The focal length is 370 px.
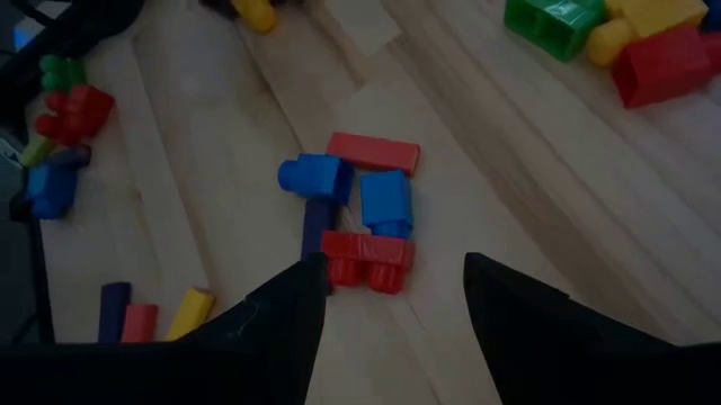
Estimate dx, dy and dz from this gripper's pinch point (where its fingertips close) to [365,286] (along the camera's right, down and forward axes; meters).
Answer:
(-0.009, 0.044, 0.176)

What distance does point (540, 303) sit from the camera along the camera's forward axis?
2.86 inches

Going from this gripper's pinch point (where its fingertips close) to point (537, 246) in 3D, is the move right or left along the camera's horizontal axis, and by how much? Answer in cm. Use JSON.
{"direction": "right", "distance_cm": 10.9}

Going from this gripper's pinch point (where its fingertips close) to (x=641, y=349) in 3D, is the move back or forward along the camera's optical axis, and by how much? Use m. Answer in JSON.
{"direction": "back", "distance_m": 0.056}

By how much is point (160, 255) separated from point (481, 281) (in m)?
0.358

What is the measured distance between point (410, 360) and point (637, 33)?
0.267 m

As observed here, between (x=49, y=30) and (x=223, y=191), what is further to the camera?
(x=49, y=30)

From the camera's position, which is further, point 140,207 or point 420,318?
point 140,207

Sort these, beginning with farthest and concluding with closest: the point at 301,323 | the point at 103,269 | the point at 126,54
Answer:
the point at 126,54 → the point at 103,269 → the point at 301,323

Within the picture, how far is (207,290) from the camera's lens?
0.334 m

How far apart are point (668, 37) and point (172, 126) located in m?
0.443

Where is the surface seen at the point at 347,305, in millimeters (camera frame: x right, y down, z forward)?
(-13, 78, 286)

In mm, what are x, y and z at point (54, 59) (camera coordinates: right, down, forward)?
(-393, -186, 461)

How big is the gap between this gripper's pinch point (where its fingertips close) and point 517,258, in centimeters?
17.5

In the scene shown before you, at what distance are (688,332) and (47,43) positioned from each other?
0.755 m

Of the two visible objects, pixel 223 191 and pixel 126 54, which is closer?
pixel 223 191

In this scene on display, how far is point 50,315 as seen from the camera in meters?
0.396

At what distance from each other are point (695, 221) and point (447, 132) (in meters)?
0.170

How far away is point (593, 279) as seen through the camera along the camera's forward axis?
0.773 ft

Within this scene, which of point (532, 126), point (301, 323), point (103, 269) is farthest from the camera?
point (103, 269)

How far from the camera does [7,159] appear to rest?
0.484 m

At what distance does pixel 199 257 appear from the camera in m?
0.347

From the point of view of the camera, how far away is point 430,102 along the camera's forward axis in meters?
0.307

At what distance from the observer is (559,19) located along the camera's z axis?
0.836 ft

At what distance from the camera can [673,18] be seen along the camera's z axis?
0.231m

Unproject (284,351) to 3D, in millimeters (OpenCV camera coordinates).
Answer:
(-15, 27, 67)

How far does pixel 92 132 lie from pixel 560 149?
51.3 centimetres
